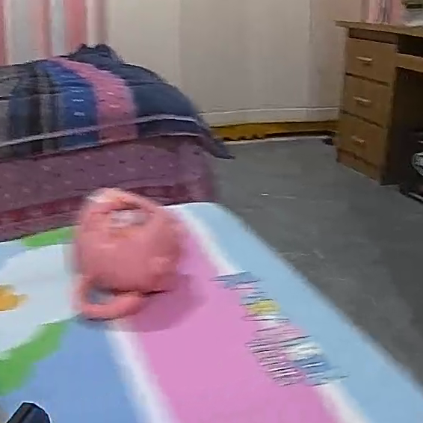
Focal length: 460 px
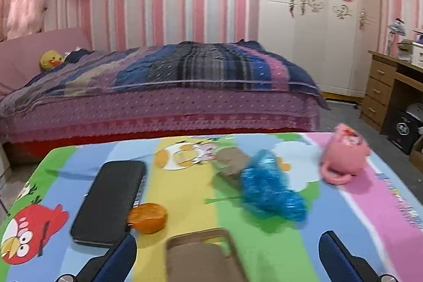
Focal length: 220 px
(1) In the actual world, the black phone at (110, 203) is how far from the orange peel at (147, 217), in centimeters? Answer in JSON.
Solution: {"result_cm": 6.6}
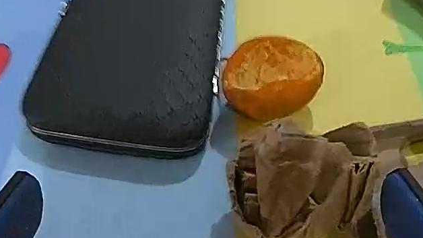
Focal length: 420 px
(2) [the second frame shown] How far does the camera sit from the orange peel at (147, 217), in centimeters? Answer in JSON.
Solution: {"result_cm": 23.8}
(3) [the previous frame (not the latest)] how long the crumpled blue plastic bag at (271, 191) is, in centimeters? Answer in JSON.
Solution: {"result_cm": 8.5}
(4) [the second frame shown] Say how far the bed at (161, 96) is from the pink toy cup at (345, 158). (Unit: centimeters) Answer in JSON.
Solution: {"result_cm": 88.1}
